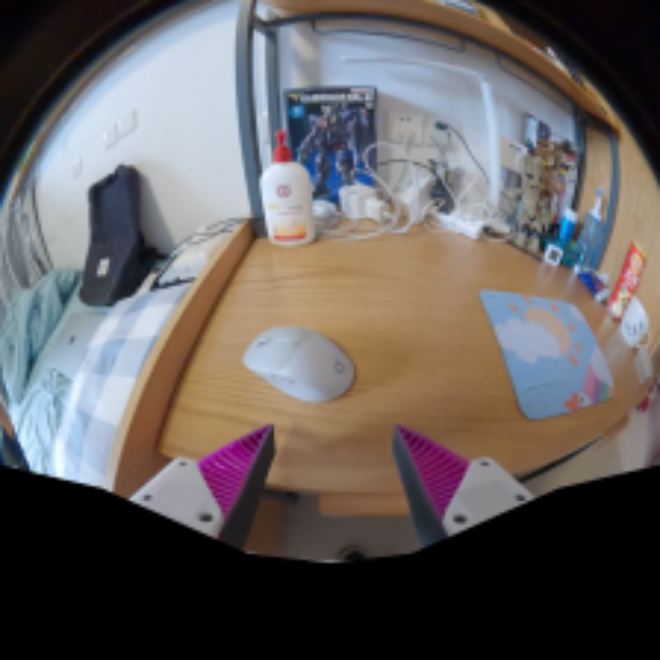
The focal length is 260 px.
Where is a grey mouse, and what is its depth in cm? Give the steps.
Position in the image: (299, 363)
Edge pixels: (284, 389), (320, 335)
Apparent size = √((320 − 284)² + (389 − 335)²) = 65 px
Actual size ≈ 6.1 cm
Depth = focal length × actual size ÷ apparent size = 260 × 6.1 ÷ 65 = 24.4 cm
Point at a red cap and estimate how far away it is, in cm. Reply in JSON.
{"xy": [281, 154], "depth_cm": 31.6}
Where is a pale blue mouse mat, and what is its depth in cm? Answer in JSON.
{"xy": [549, 349], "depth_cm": 25.6}
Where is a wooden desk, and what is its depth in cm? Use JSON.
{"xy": [399, 310], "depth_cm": 31.6}
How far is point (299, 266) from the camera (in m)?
0.391
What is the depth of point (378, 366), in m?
0.262
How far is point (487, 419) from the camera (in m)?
0.208
